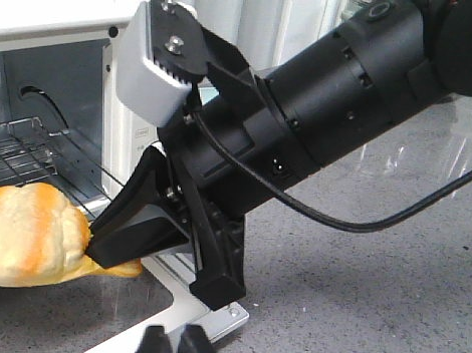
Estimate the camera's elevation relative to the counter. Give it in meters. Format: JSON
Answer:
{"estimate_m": 0.286}
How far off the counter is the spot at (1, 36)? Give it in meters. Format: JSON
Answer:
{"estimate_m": 0.199}
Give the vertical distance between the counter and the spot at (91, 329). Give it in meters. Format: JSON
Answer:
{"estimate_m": 0.000}
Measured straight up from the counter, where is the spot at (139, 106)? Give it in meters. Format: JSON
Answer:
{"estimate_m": 0.206}
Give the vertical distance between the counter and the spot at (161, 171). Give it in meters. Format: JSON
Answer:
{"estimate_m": 0.156}
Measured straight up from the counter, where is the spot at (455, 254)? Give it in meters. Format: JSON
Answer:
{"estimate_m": 0.000}
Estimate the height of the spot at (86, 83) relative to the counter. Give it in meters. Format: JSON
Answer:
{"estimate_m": 0.138}
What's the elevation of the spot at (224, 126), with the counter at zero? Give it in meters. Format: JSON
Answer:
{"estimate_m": 0.188}
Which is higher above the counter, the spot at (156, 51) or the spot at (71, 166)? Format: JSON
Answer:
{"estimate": "spot at (156, 51)"}
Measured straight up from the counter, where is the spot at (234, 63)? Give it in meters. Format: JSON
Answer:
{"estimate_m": 0.214}
